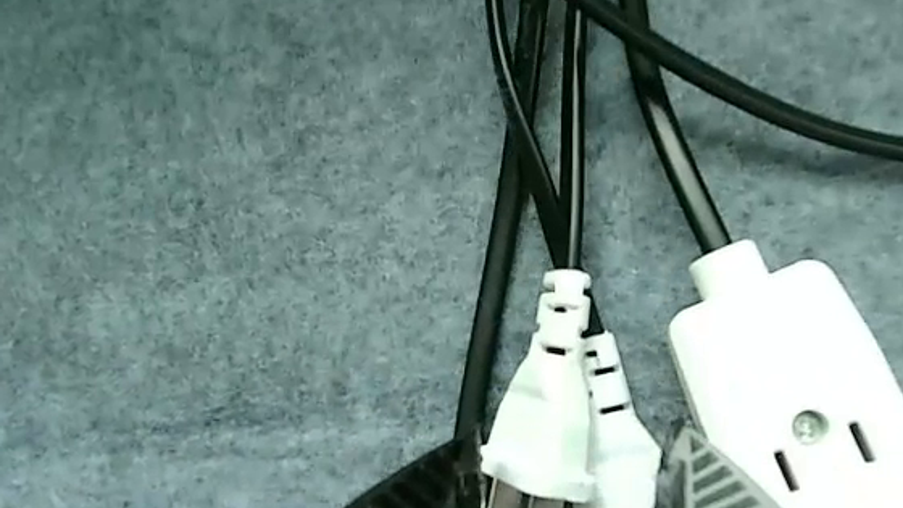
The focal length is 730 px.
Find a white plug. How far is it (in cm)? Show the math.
Location: (790, 384)
Endpoints: (727, 454), (890, 372)
Size in pixels = √((890 − 727)² + (454 − 372)²) = 182 px
Physical size ≈ 2.8 cm
Depth = focal length × physical size / size in pixels = 730 × 2.8 / 182 = 11.2 cm
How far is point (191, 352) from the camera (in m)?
0.15
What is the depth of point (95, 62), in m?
0.16
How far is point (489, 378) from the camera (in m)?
0.14
